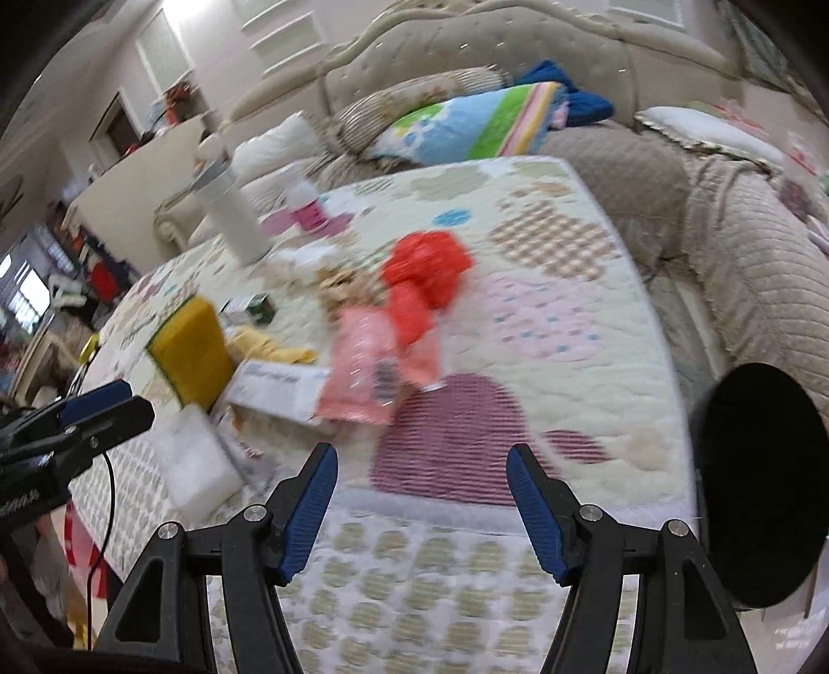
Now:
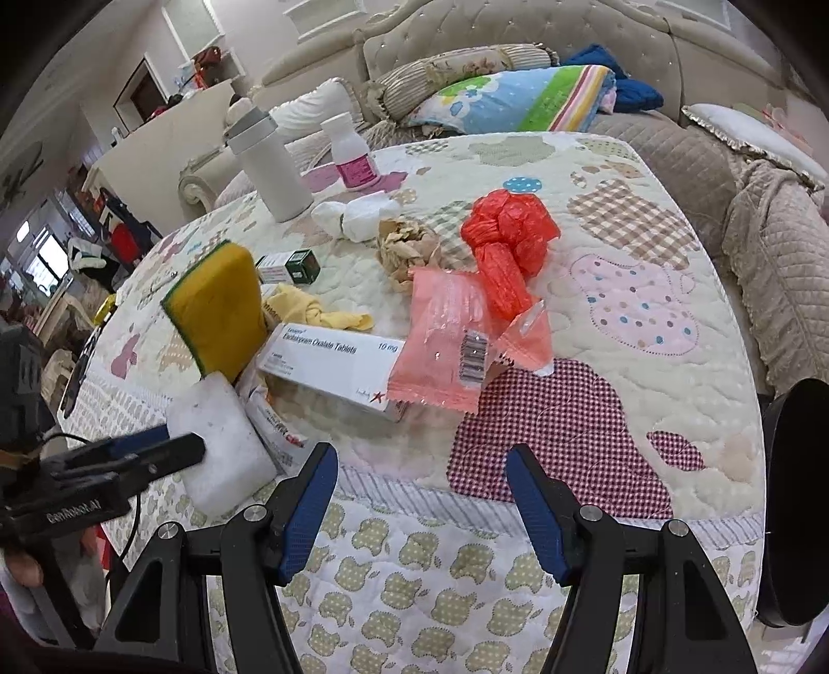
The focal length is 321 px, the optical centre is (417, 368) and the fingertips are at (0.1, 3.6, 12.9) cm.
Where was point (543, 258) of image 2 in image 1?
[456, 288]
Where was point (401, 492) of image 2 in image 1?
[335, 491]
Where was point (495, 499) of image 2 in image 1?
[409, 493]
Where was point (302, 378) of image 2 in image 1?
[260, 405]
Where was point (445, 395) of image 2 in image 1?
[362, 412]
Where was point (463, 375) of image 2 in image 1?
[377, 395]
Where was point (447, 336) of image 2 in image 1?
[364, 364]
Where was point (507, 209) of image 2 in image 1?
[417, 250]
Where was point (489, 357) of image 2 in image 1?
[400, 378]
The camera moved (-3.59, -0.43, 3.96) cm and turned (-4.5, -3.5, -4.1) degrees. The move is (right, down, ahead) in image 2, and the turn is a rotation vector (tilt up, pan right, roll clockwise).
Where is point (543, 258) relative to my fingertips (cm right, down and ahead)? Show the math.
In image 1: (456, 288)
Lens distortion: too large to triangulate
Estimated depth ≈ 19.2 cm
Right of the camera ≈ 8.4 cm
Down from the camera ≈ -7.3 cm
Offset = (right, down, depth) − fingertips = (8.4, -7.3, 19.2) − (0.1, 3.6, 12.9) = (8.3, -10.9, 6.3) cm
Would the fingertips close on that exact spot? no
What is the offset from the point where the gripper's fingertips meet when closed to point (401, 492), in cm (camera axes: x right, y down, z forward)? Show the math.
In image 1: (335, 491)
Lens distortion: too large to triangulate
Estimated depth ≈ 15.4 cm
Right of the camera ≈ -0.8 cm
Down from the camera ≈ 6.2 cm
Offset = (right, down, depth) − fingertips = (-0.8, 6.2, 15.4) − (0.1, 3.6, 12.9) = (-0.9, 2.6, 2.5) cm
Would the fingertips close on that exact spot? no
